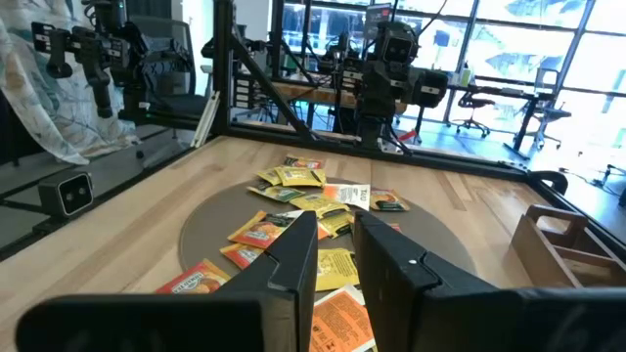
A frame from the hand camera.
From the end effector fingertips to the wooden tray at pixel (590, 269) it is 0.416 meters.
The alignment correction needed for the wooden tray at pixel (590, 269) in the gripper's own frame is 0.314 meters to the right and 0.176 meters down.
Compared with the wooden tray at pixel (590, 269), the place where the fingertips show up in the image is higher.
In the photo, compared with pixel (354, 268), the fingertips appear higher.
